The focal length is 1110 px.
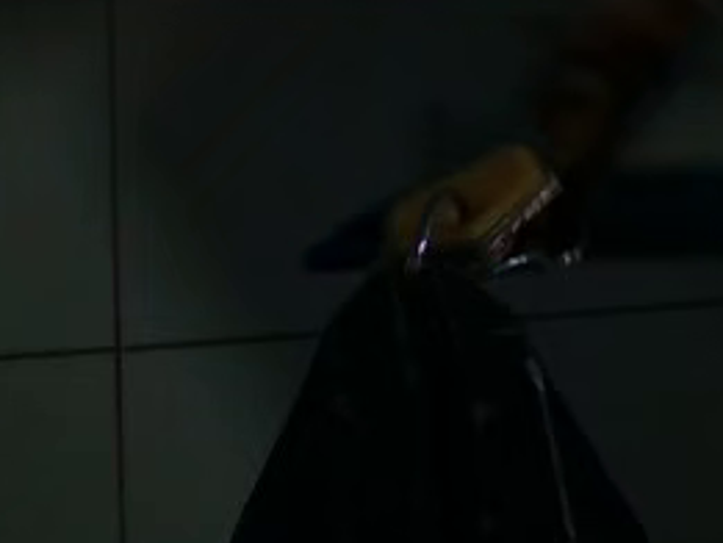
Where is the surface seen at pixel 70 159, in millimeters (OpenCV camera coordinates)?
(-205, -79, 773)

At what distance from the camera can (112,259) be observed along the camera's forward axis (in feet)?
2.488

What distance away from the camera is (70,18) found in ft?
2.593

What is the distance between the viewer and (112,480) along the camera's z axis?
72.5 centimetres

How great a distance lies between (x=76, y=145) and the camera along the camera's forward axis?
0.775 meters

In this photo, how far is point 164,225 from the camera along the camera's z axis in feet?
2.496

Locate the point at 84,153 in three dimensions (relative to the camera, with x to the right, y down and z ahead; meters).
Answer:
(-0.195, -0.083, 0.774)

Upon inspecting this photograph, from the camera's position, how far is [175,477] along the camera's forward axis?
72.3cm

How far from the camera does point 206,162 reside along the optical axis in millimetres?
769

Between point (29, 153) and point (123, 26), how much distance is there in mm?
114

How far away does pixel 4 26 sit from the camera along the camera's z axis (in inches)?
31.14

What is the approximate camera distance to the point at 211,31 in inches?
30.95

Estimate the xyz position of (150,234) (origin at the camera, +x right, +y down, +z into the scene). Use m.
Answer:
(-0.144, -0.026, 0.760)

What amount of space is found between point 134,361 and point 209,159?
0.147m
